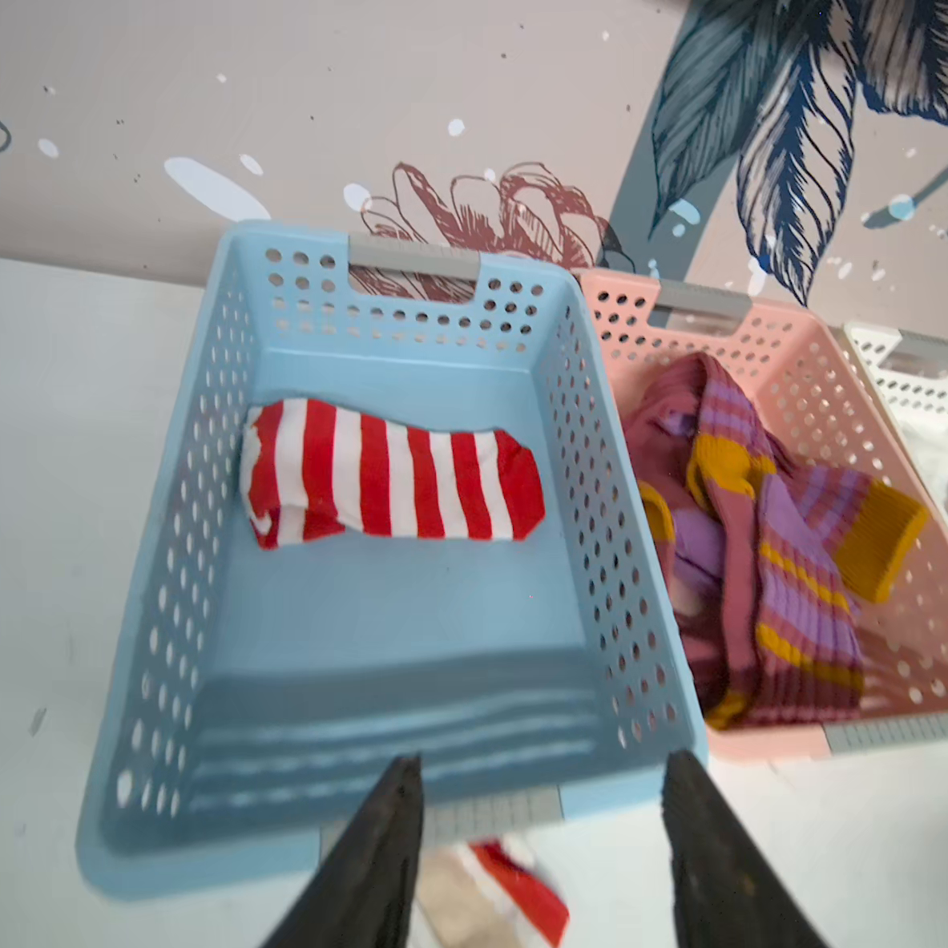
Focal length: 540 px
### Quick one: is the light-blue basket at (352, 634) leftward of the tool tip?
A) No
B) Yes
B

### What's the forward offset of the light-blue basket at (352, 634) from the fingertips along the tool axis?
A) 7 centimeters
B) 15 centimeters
B

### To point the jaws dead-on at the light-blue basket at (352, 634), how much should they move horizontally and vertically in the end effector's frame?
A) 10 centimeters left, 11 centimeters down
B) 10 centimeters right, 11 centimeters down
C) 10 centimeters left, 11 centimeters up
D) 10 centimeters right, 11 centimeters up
A

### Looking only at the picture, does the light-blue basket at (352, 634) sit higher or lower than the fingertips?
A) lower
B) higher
B

